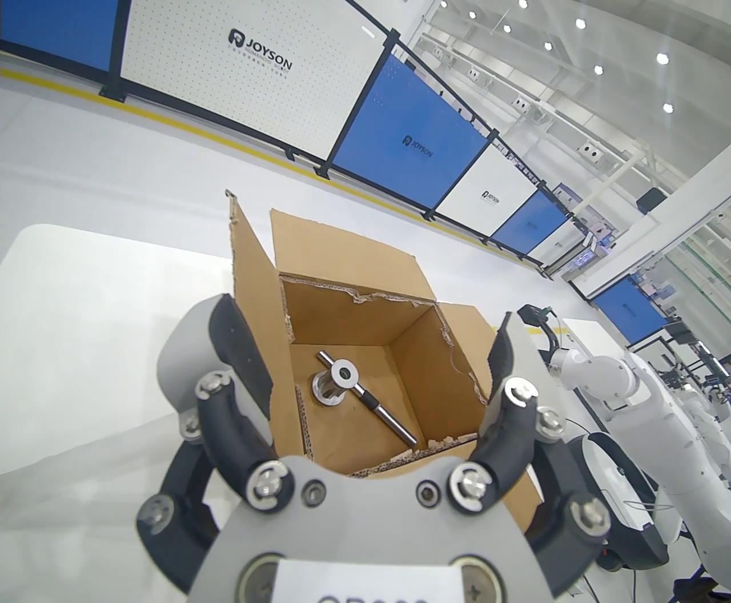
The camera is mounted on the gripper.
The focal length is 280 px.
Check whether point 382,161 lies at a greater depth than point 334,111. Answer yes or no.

Yes

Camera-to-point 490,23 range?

Approximately 4.80 m

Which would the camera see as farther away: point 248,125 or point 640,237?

Point 640,237

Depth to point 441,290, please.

Approximately 2.33 m

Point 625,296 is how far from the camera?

Approximately 4.66 m

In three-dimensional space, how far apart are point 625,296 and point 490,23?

Approximately 5.72 m

